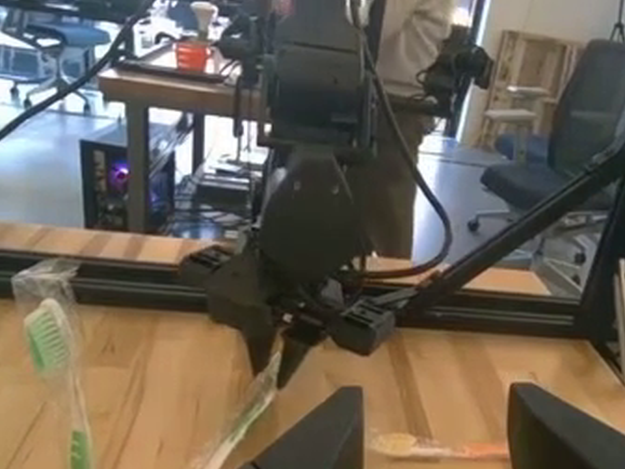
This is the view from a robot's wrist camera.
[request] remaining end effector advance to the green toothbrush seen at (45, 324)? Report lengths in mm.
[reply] 128
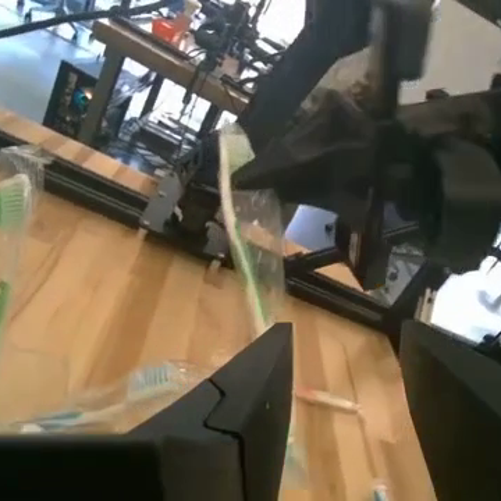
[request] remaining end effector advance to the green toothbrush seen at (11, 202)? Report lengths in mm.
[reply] 124
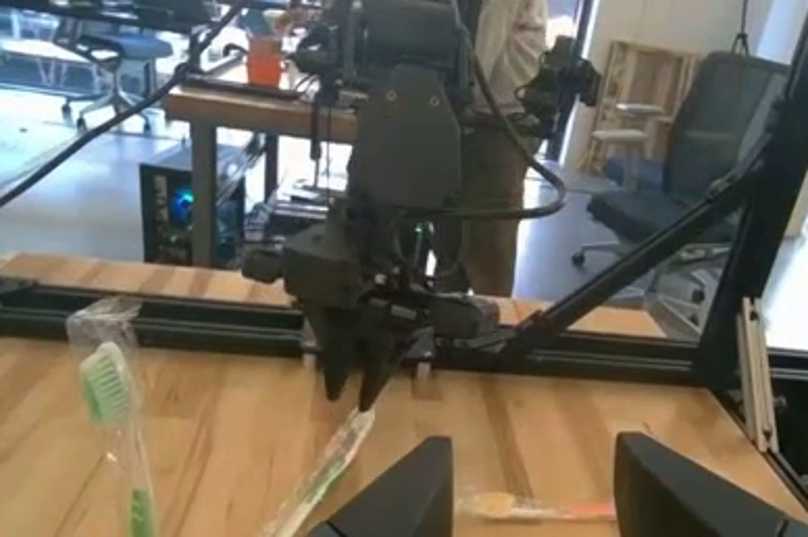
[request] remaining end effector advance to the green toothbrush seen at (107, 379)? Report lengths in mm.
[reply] 129
